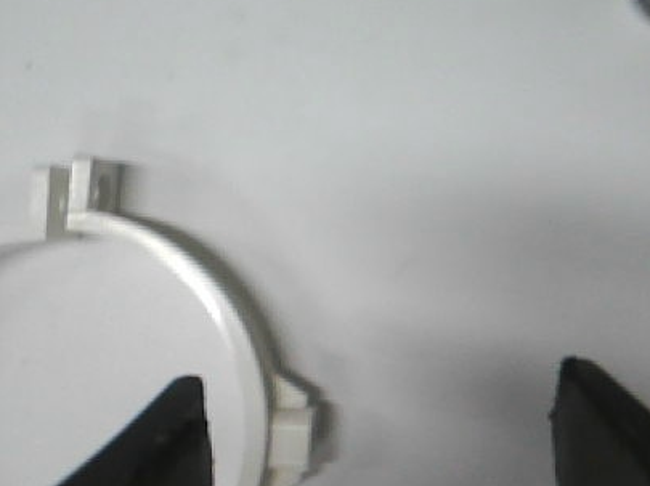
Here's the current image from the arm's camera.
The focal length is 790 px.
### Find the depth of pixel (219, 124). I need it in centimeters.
25 cm.

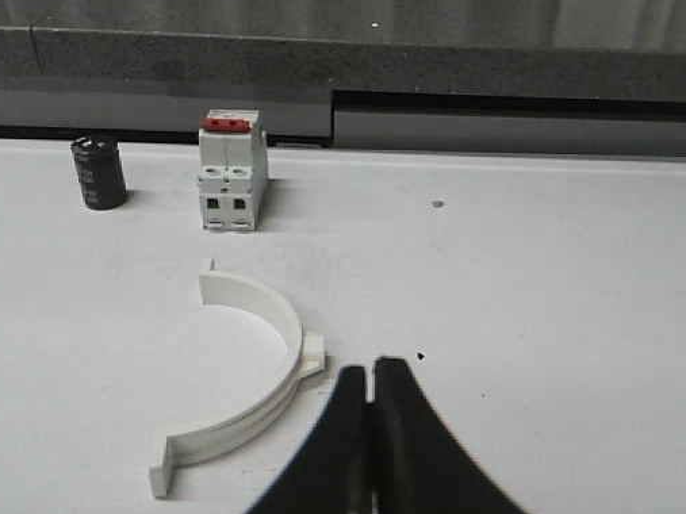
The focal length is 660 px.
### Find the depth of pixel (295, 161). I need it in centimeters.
56 cm.

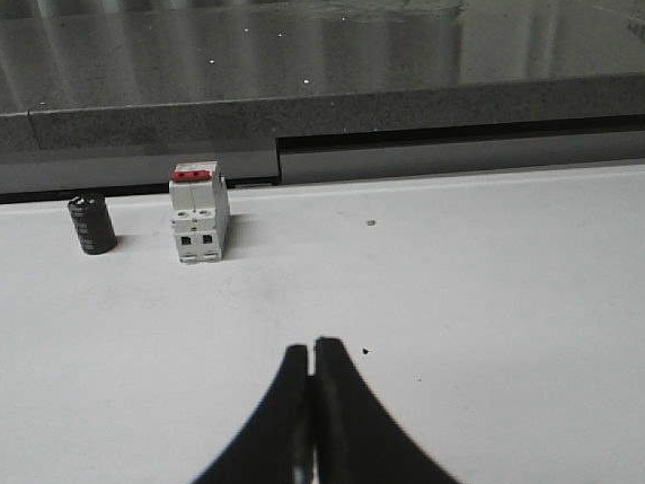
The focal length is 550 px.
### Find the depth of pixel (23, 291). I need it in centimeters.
44 cm.

